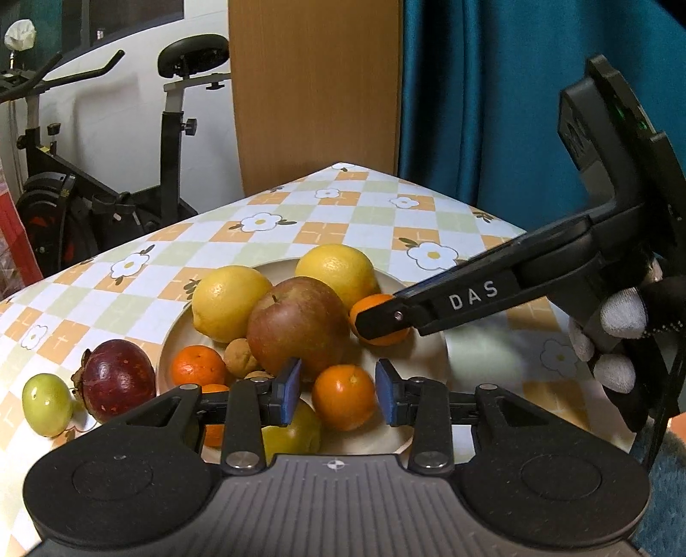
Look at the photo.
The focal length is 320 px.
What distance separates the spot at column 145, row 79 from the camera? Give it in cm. 83 centimeters.
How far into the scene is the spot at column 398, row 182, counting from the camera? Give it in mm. 518 millimeters.
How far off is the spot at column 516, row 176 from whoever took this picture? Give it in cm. 41 centimeters.
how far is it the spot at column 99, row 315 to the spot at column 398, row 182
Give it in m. 0.48 meters.
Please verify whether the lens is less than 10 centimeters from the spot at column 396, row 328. No.
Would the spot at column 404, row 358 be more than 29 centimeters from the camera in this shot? No.
